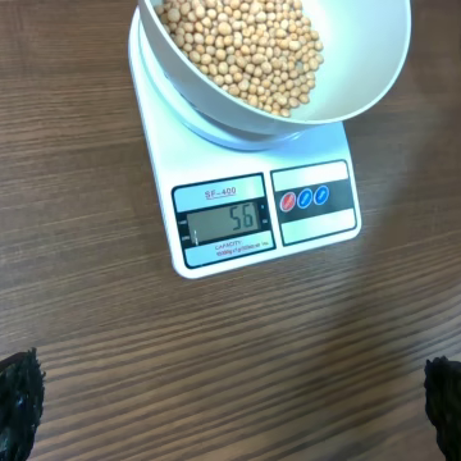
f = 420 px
Q: Which side of the fingers is the bowl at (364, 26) on, and how far over (cm)? Answer in JSON. Use signs: + is left.
A: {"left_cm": -8.1}
Q: Which side of the fingers is the display on, and how far over (cm)? Answer in JSON. Use signs: + is left.
A: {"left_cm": 1.3}
Q: Which side of the fingers is the scale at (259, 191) on, and how far over (cm)? Answer in JSON. Count left as positive.
A: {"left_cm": -1.1}
Q: The bowl: how far above or below the gripper axis, as the wrist camera sees it (cm)? Answer in JSON. Positive means up.
A: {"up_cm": 7.4}
Q: What's the distance to the bowl from the camera position (cm)? Answer in JSON.
A: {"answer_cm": 27.8}
Q: tcp to the scale along the approach axis, how far
(Unit: cm) Answer in JSON.
A: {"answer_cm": 20.5}
